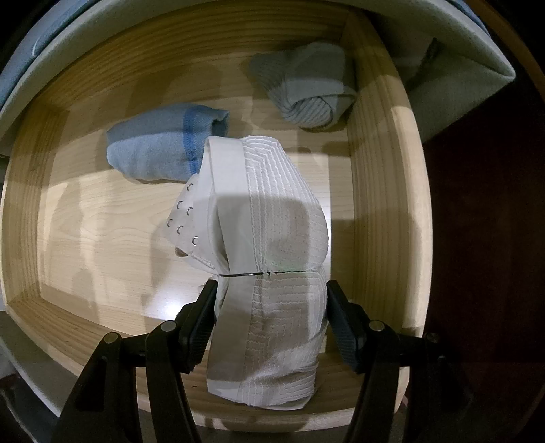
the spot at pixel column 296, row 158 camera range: 0.16 m
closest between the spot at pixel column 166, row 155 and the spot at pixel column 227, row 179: the spot at pixel column 227, row 179
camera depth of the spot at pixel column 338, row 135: 0.16 m
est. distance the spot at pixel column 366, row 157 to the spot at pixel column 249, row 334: 0.13 m
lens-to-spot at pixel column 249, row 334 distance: 0.08 m
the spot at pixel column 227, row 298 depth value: 0.08 m
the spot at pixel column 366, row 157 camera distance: 0.13 m
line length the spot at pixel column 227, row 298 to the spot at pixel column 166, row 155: 0.11 m
